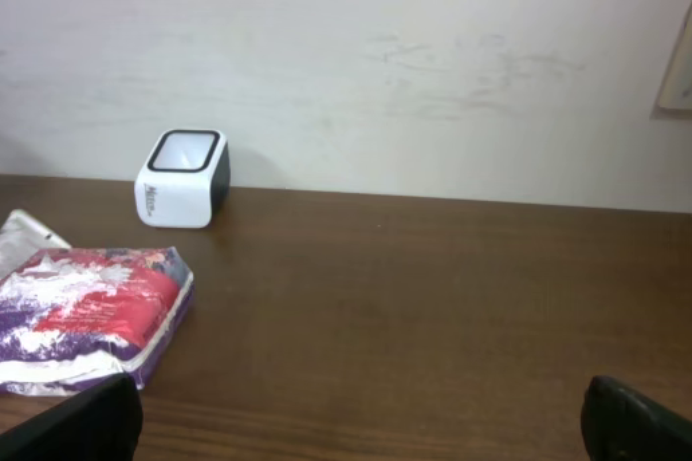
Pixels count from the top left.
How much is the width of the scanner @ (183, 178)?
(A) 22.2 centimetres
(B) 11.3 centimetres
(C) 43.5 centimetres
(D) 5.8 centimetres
B
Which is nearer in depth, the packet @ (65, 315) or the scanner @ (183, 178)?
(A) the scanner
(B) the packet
B
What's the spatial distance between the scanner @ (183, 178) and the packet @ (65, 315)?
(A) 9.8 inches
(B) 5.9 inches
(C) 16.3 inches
A
